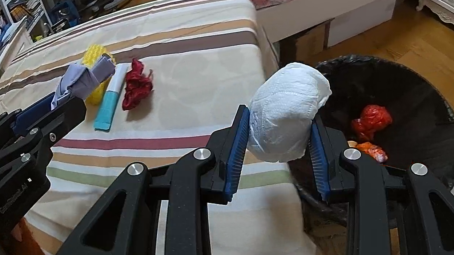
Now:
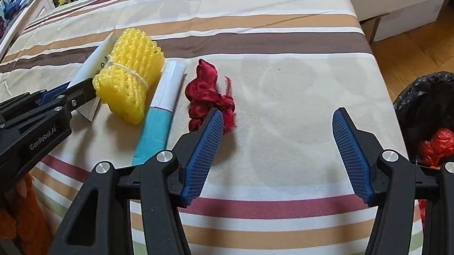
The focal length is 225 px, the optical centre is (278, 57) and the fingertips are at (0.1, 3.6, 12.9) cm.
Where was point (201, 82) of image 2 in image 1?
[133, 72]
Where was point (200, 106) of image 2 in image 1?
[131, 83]
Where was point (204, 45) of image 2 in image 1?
[141, 53]
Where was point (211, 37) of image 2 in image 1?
[146, 48]
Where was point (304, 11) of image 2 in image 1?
[211, 22]
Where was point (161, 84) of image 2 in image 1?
[113, 78]
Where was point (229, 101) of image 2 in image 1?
[149, 80]
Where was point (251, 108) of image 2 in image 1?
[163, 87]
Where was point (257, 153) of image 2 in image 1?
[163, 111]
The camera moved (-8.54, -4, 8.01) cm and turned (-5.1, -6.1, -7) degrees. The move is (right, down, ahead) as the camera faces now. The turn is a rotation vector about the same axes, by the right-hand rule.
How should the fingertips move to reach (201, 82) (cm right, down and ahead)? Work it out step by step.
Match in image 1: (133, 72)
Lens distortion: large, but it mostly cancels out here
With the camera's turn undone = (133, 72) rotated by (5.1, 6.1, 7) degrees = (165, 36)
Shift in y = 36 - 82 = -46 px
Pixels from centre = 36 - 57 = -21 px
Depth = (focal length * move down - pixels from centre * move ahead) / shift = (225 * (-4) - (-21) * 8.01) / (-46) = (-900 - (-168.21)) / (-46) = -731.79 / (-46) = 15.9 cm
Right of the camera: about -5.8 cm
Down from the camera: about 1.9 cm
From the fingertips = (right, down, depth) - fingertips = (-5.8, 1.9, 15.9) - (0.1, 3.6, 12.9) = (-5.9, -1.7, 3.0) cm
Would the fingertips close on that exact spot? no
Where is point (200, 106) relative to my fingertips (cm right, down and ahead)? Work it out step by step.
Match in image 1: (131, 83)
Lens distortion: large, but it mostly cancels out here
With the camera's turn undone = (131, 83) rotated by (5.1, 6.1, 7) degrees = (163, 46)
Shift in y = 46 - 106 = -60 px
Pixels from centre = 46 - 57 = -11 px
Depth = (focal length * move down - pixels from centre * move ahead) / shift = (225 * (-4) - (-11) * 8.01) / (-60) = (-900 - (-88.11)) / (-60) = -811.89 / (-60) = 13.5 cm
Right of the camera: about -5.0 cm
Down from the camera: about 3.1 cm
From the fingertips = (right, down, depth) - fingertips = (-5.0, 3.1, 13.5) - (0.1, 3.6, 12.9) = (-5.1, -0.5, 0.6) cm
Would the fingertips close on that exact spot? no
